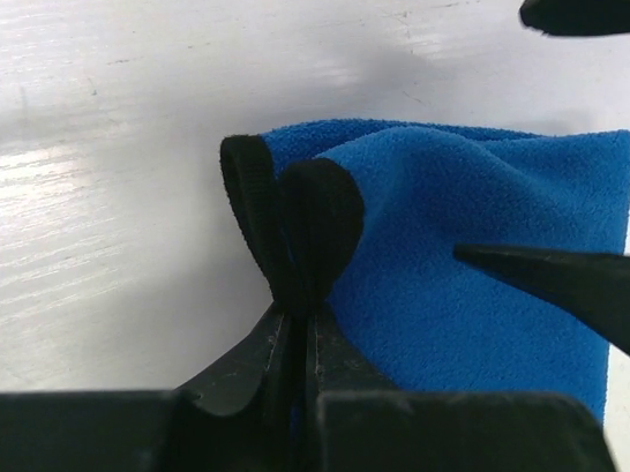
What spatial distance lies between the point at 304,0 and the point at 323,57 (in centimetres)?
1.7

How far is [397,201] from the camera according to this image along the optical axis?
13.6 centimetres

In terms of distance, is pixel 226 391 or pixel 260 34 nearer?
pixel 226 391

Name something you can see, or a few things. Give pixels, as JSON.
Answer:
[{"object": "blue towel", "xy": [467, 236]}]

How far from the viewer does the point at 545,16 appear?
0.12 meters

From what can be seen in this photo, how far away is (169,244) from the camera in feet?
0.44

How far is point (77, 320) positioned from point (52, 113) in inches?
2.25

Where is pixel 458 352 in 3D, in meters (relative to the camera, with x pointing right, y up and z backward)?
(0.048, -0.039, -0.149)

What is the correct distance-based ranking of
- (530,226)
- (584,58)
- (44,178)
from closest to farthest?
(44,178) → (530,226) → (584,58)

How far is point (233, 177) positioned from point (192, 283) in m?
0.04

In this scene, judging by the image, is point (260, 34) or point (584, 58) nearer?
point (260, 34)

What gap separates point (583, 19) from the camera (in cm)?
12.1

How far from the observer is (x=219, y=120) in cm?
13.5

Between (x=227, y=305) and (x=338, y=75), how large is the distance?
0.265 feet

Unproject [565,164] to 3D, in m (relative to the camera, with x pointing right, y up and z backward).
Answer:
(0.085, 0.024, -0.153)

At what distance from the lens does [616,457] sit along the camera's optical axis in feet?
0.72

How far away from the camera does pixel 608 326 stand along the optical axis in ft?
0.24

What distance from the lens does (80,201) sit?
12.6 centimetres
